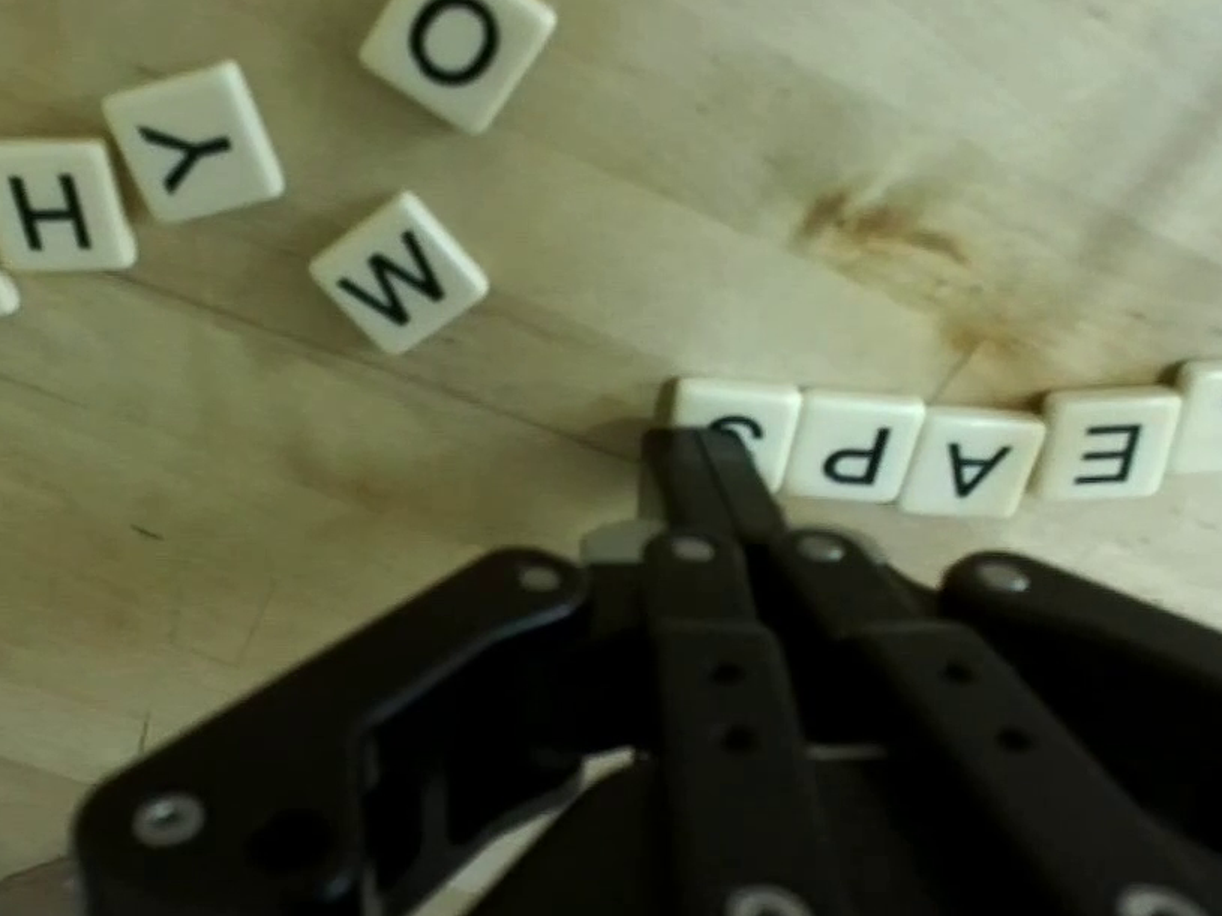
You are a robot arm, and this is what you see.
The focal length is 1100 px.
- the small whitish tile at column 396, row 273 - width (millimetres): 19
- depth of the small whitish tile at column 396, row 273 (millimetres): 155
